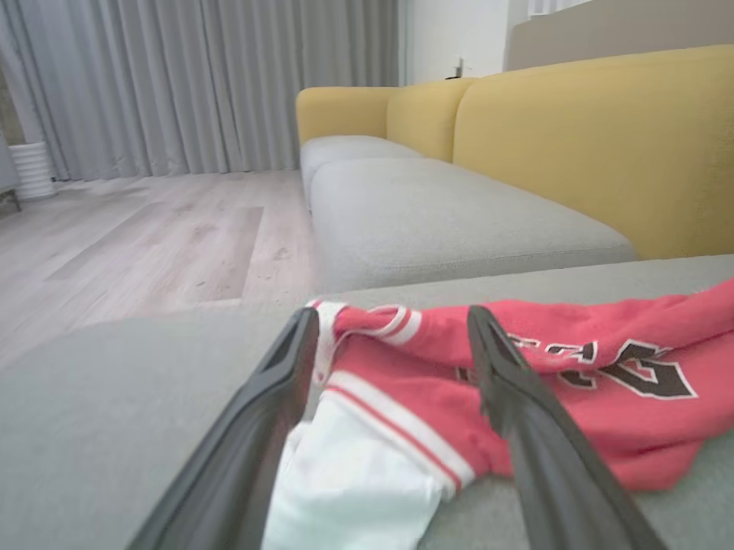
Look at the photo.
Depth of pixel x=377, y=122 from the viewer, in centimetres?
267 cm
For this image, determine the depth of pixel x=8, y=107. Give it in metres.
2.41 m
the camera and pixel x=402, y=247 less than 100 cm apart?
yep
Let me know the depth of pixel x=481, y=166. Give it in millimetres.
1362 mm
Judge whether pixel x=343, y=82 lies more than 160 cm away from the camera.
yep
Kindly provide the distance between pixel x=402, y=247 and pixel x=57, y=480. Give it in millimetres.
497 mm
